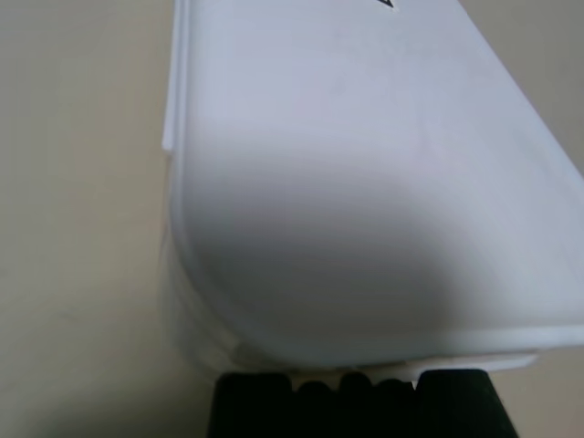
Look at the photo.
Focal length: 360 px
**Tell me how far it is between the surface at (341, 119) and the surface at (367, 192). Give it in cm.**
3cm

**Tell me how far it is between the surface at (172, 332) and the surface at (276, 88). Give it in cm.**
8cm

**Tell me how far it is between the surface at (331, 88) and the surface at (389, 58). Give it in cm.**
4cm

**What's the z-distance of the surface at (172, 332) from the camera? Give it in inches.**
4in

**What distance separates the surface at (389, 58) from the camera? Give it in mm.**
143mm

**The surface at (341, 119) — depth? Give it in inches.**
5in

